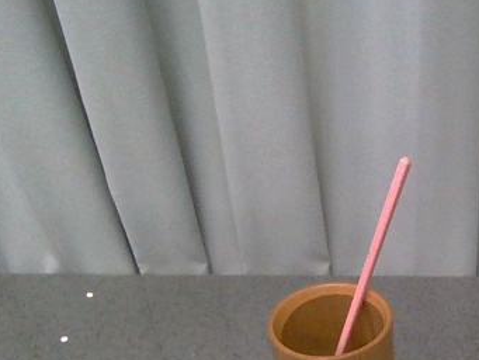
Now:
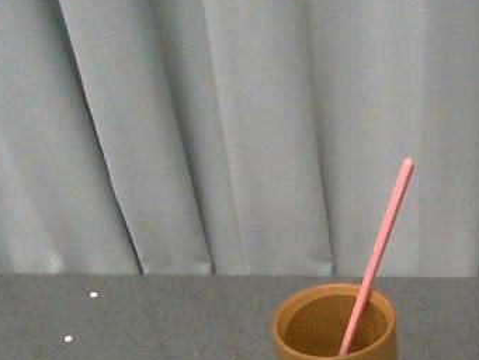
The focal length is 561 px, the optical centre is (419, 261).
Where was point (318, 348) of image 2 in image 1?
[314, 347]
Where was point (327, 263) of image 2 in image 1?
[324, 263]
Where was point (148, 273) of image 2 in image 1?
[144, 273]
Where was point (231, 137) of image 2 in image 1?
[227, 136]
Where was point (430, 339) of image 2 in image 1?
[427, 338]
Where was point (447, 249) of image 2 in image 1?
[444, 248]
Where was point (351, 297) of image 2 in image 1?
[348, 296]
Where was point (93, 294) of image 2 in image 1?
[89, 294]
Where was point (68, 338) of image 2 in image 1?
[64, 338]
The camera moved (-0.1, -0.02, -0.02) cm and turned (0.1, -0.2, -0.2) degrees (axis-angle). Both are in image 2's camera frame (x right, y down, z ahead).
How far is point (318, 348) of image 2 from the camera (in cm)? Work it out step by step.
Same point in image 1: (314, 347)
Lens distortion: small
Without the rotation = (314, 347) rotated by (-0.1, 0.2, 0.2) degrees = (316, 348)
Disparity in x = 316 - 318 = -2 px, too small to triangulate
Depth ≈ 41.6 cm
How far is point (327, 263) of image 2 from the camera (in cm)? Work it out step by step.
Same point in image 1: (324, 263)
Lens distortion: small
Without the rotation = (324, 263) rotated by (-0.1, 0.2, 0.2) degrees = (326, 264)
Disparity in x = 326 - 327 = -1 px, too small to triangulate
Depth ≈ 65.1 cm
